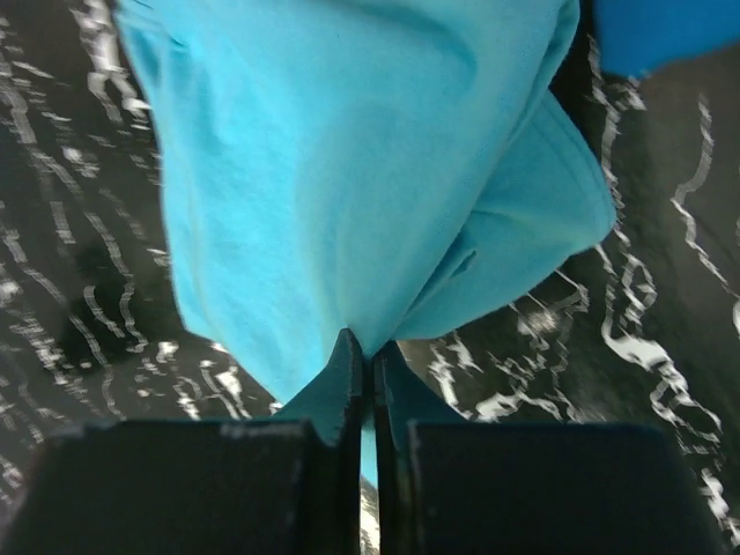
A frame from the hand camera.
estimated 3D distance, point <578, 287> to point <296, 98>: 15 cm
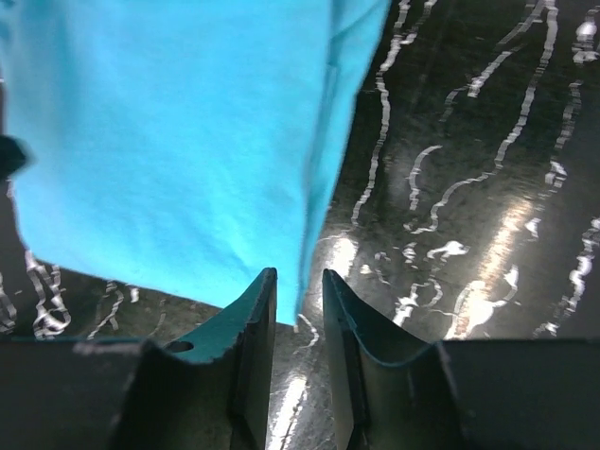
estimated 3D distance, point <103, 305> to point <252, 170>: 17 cm
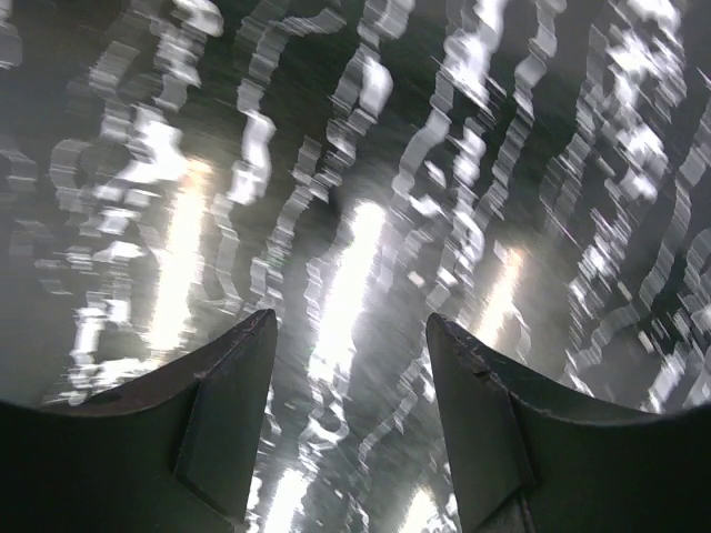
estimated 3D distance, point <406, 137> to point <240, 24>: 11 cm
